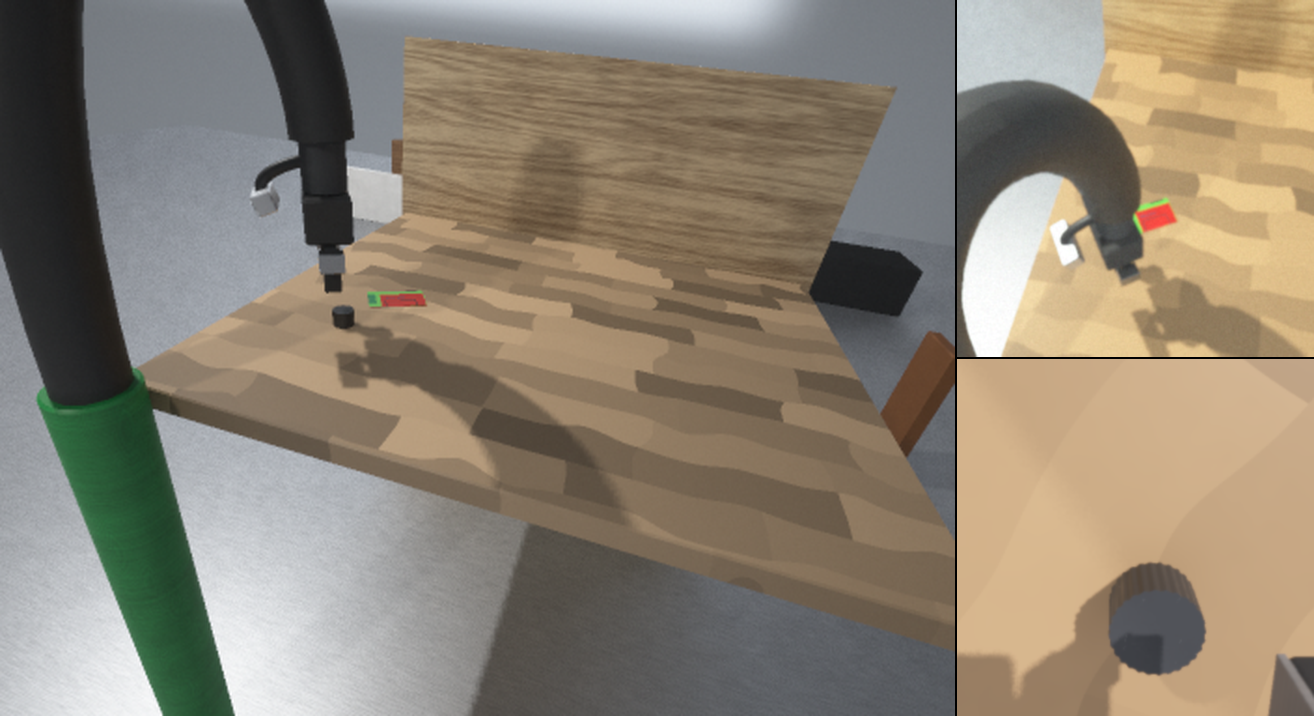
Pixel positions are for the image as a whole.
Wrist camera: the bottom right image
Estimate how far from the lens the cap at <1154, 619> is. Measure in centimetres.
15.3 cm or so.
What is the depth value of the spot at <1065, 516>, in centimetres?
Looks like 16.5 cm.
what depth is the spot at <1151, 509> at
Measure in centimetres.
Looks like 16.5 cm.
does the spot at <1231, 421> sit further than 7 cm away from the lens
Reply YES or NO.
YES.
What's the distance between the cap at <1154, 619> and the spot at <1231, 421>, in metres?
Best guess: 0.062 m.
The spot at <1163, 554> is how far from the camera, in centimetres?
17.0 cm, roughly.
